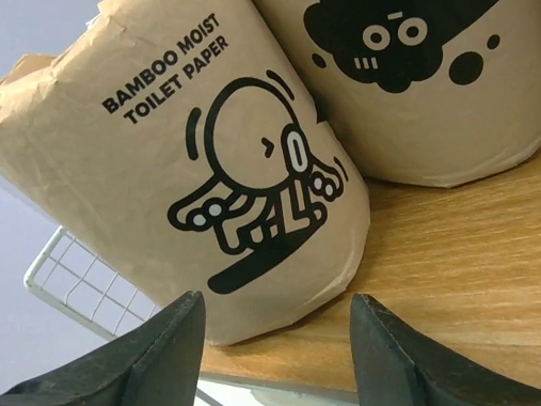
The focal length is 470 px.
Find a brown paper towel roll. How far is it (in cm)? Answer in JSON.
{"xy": [155, 133], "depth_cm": 13.0}
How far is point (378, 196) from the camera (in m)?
0.196
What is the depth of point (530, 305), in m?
0.129
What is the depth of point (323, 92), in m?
0.157
